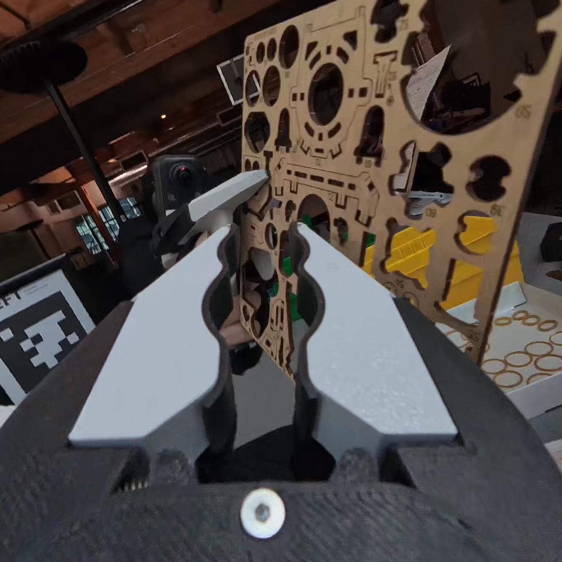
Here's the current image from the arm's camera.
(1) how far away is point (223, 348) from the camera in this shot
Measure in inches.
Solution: It's about 3.2 inches away.
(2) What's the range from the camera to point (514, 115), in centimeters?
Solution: Estimated at 8.9 centimeters.
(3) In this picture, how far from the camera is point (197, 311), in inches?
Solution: Estimated at 3.6 inches.
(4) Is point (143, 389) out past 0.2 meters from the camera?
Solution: No
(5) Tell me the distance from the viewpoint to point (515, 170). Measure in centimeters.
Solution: Looks like 9.1 centimeters.
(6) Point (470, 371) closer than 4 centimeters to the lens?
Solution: No
